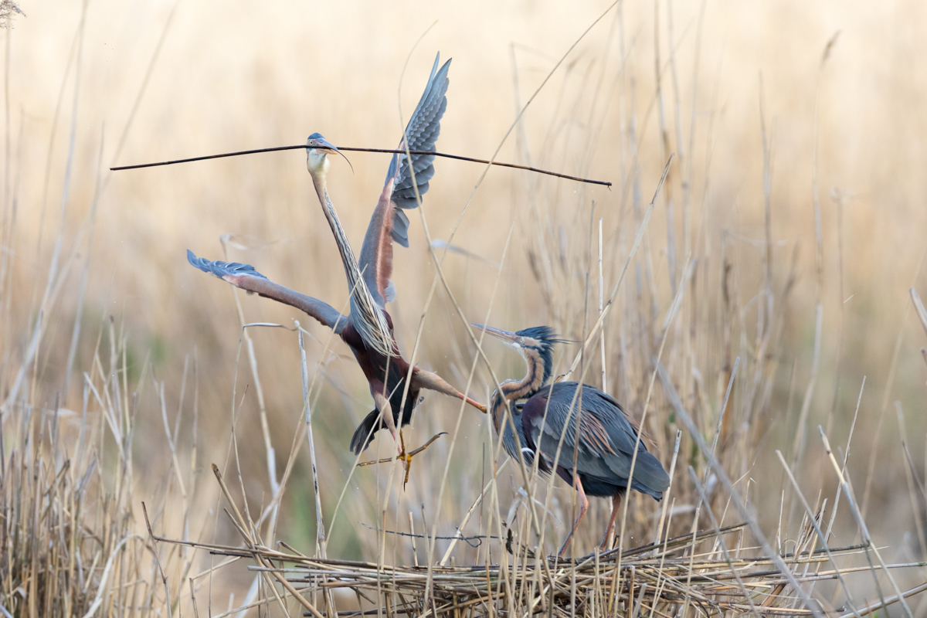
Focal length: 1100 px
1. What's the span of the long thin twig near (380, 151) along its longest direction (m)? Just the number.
1.07
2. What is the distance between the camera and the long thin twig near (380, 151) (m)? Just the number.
2.31
